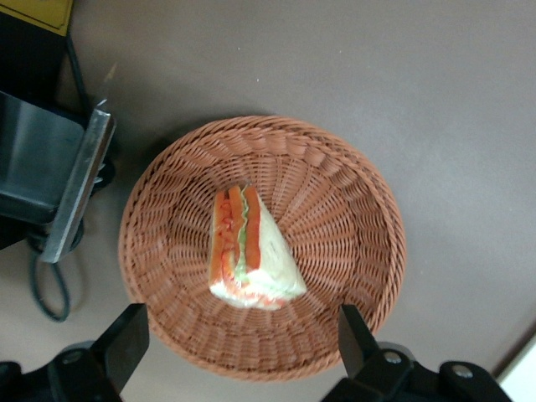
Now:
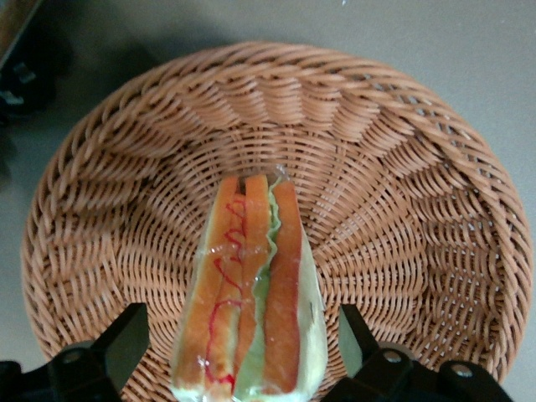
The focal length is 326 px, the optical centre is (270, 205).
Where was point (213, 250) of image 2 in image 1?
[217, 229]
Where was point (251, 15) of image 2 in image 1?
[210, 100]
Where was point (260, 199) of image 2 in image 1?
[237, 199]
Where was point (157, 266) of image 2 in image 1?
[192, 255]
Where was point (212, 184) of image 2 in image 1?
[211, 198]
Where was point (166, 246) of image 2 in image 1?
[194, 242]
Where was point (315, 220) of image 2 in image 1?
[275, 204]
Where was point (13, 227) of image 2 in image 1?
[104, 254]
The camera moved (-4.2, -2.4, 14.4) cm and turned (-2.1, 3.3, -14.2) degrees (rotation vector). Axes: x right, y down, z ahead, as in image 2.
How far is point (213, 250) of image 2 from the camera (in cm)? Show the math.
Same point in image 1: (217, 229)
Lens distortion: small
With the camera's turn undone = (217, 229) rotated by (2.1, -3.3, 14.2) degrees = (195, 201)
Disparity in y = 201 - 250 = -49 px
Pixels from centre = 201 - 205 = -4 px
Depth = (focal length * move down - pixels from centre * move ahead) / disparity = (326 * (-2.4) - (-4) * 14.4) / (-49) = (-782.4 - (-57.6)) / (-49) = -724.8 / (-49) = 14.8 cm
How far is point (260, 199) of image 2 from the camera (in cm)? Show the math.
Same point in image 1: (237, 199)
Lens distortion: small
With the camera's turn undone = (237, 199) rotated by (2.1, -3.3, 14.2) degrees = (222, 177)
Disparity in x = 222 - 260 = -38 px
Pixels from centre = 222 - 270 = -48 px
Depth = (focal length * move right - pixels from centre * move ahead) / disparity = (326 * (-4.2) - (-48) * 14.4) / (-38) = (-1369.2 - (-691.2)) / (-38) = -678 / (-38) = 17.8 cm
